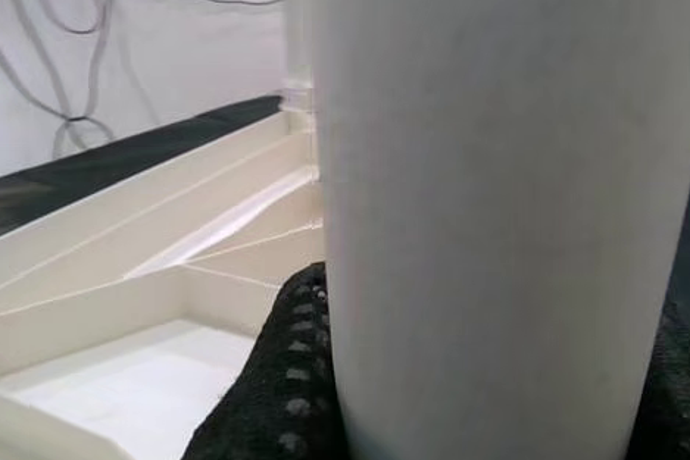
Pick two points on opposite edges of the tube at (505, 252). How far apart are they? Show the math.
Physical size ≈ 3.4 cm
Edge pixels: (327, 252), (674, 252)
Size in pixels = 674 − 327 = 347 px
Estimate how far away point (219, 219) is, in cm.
47.1
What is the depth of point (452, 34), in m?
0.05
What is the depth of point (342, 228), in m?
0.06
